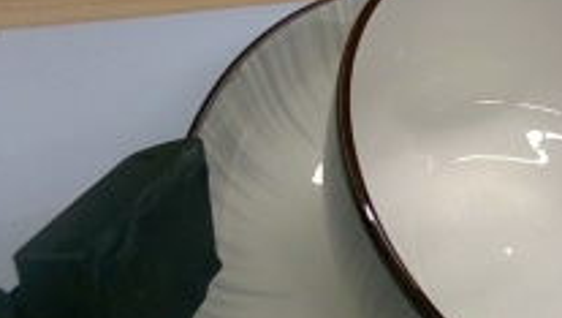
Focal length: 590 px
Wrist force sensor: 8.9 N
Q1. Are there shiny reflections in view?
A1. Yes, there are.

Q2. Report the depth value at the surface at (x=77, y=66).
A2. About 187 millimetres from the camera.

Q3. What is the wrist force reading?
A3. The wrist force sensor reads 8.9 N.

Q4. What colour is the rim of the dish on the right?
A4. Dark brown.

Q5. How far is the surface at (x=351, y=213) from me, looking through this camera?
A5. 90 millimetres or so.

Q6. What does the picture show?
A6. Two pale, brown-rimmed dishes overlap on a light surface, with a dark, blocky object at the lower left.

